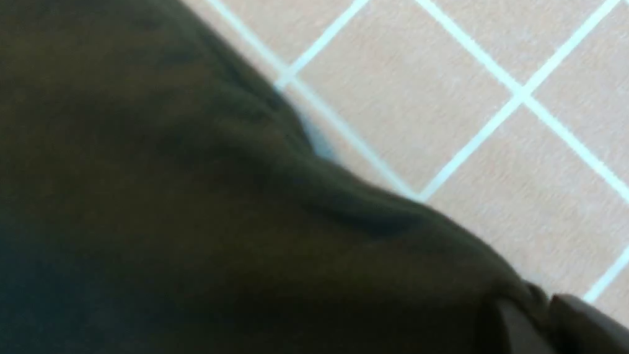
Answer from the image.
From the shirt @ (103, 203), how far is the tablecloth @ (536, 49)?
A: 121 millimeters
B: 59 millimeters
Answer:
A
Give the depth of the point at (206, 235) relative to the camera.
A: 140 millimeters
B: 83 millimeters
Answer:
A
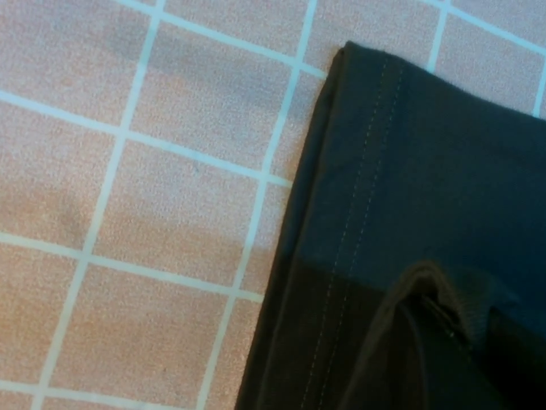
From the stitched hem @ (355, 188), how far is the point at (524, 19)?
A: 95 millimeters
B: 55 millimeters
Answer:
A
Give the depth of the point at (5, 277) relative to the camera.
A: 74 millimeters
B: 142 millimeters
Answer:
B
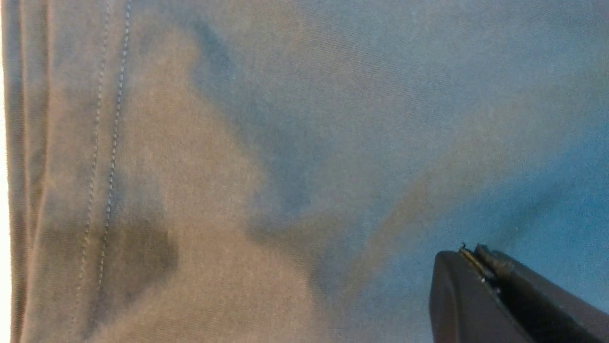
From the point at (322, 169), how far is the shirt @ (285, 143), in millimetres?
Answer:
16 millimeters.
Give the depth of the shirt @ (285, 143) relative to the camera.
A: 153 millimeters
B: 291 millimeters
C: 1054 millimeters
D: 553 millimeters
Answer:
A
